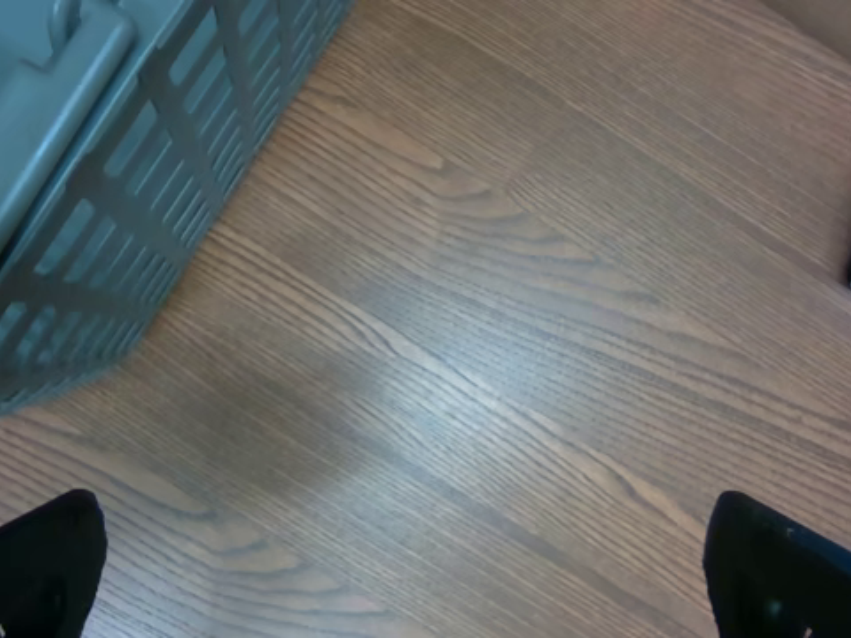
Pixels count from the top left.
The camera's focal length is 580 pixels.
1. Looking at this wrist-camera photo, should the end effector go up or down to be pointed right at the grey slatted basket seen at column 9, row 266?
up
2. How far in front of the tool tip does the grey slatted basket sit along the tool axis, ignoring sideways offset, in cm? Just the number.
6.5
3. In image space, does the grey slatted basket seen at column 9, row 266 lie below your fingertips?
no
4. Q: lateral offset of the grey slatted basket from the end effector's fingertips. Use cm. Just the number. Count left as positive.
9.7
